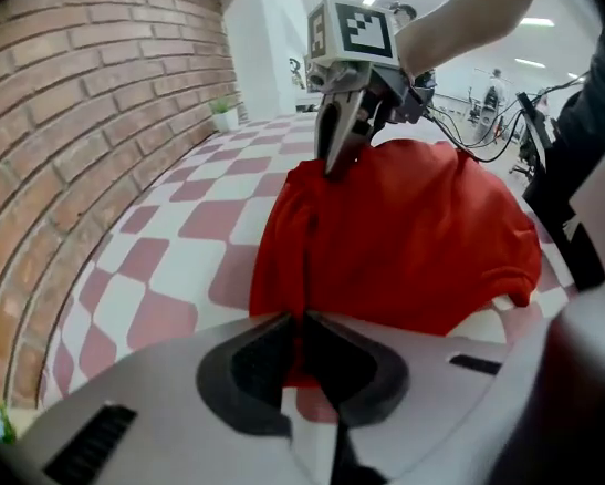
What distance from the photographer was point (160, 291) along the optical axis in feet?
0.456

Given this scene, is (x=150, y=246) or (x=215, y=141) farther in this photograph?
(x=215, y=141)

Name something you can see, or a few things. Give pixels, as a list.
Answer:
- brick wall [84,114]

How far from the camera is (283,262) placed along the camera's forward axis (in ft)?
0.443

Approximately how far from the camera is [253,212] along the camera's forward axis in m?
0.200

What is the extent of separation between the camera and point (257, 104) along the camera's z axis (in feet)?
2.223

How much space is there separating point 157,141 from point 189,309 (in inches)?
17.40

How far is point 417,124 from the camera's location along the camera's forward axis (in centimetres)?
39.9

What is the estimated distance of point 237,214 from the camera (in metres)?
0.200

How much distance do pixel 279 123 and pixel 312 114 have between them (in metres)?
0.148

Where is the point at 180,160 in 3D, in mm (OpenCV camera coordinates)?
(-344, -230, 372)

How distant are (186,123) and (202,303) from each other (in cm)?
54.7

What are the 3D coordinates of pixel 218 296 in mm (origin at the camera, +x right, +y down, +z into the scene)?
(-74, 49, 136)

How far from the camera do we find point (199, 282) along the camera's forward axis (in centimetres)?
14.4

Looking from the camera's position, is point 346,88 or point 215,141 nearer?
point 346,88

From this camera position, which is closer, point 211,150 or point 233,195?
point 233,195

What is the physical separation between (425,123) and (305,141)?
452 mm

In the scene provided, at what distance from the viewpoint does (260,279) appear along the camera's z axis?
13.5cm
